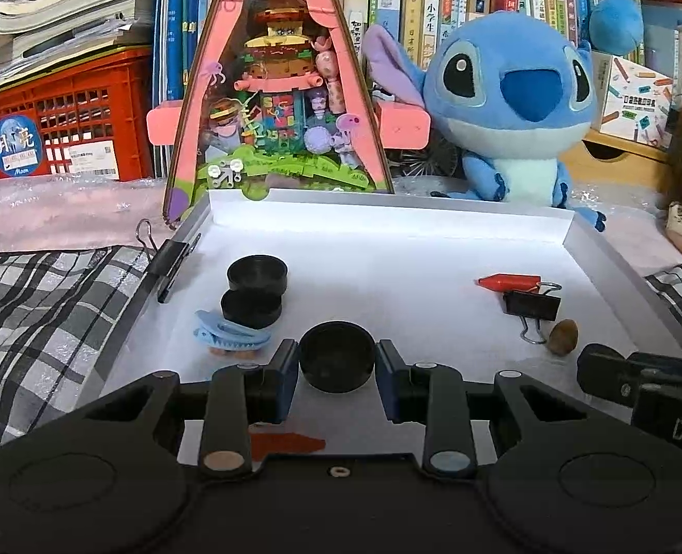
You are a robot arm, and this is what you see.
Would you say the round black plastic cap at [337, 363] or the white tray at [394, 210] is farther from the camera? white tray
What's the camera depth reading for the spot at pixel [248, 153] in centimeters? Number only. 26.2
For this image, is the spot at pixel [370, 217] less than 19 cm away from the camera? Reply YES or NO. NO
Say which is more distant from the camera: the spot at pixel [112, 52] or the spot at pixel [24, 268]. spot at pixel [112, 52]
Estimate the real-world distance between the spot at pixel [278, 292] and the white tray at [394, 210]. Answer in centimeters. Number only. 10.8
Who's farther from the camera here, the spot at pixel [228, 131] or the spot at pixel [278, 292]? spot at pixel [228, 131]
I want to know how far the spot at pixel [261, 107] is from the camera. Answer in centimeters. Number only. 25.0
